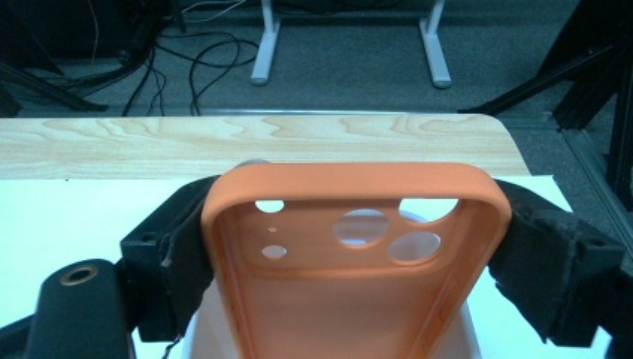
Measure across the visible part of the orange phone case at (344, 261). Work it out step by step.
Physical span ≈ 7.0 cm
Opposite edges: (211, 261), (487, 261)
Apparent span = 487 - 211 = 276 px
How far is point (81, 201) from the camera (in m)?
0.256
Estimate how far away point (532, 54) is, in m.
1.439
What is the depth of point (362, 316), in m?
0.110
